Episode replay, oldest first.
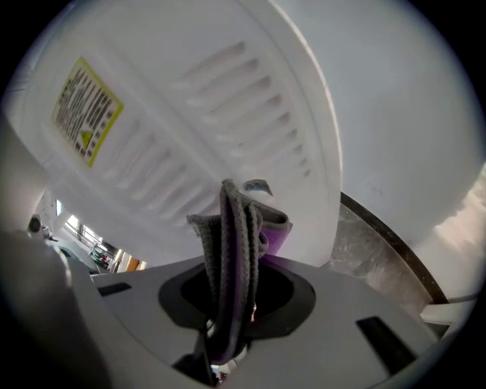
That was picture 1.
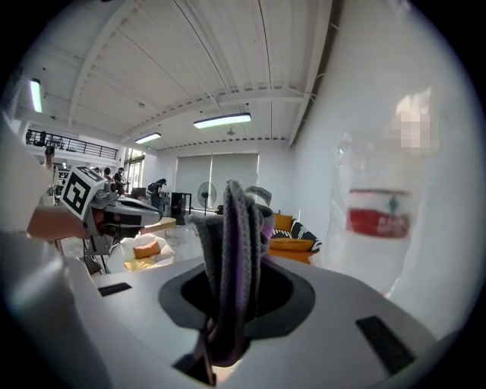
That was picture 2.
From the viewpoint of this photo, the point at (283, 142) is 3278 mm away.
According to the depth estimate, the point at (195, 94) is 1602 mm from the camera.
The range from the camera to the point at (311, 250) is 1175 mm.
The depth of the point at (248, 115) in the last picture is 1813 mm.
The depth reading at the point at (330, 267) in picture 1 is 382 mm.
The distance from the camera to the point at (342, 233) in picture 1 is 436 mm.
